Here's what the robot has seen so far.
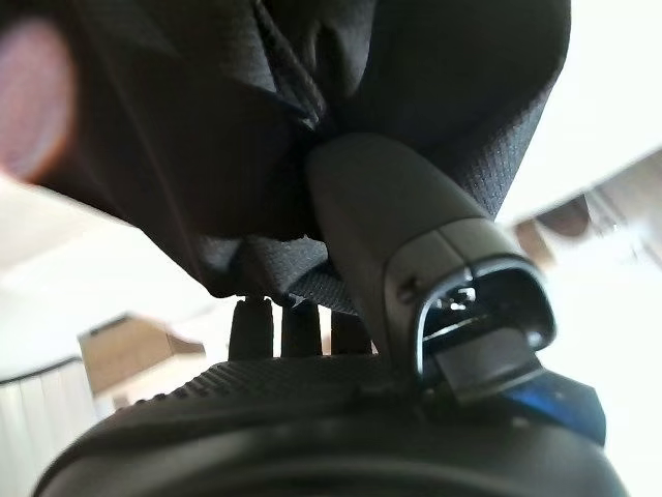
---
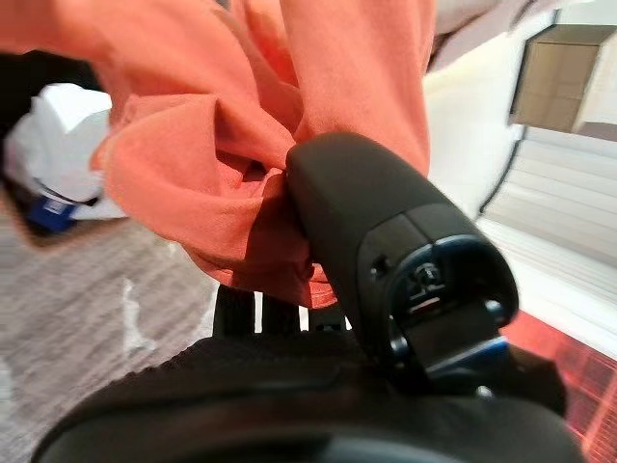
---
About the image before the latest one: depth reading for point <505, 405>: 1.9 inches.
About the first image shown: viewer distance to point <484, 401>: 1.9 inches.
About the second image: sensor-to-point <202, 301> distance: 31.7 inches.
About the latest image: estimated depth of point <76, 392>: 26.0 inches.
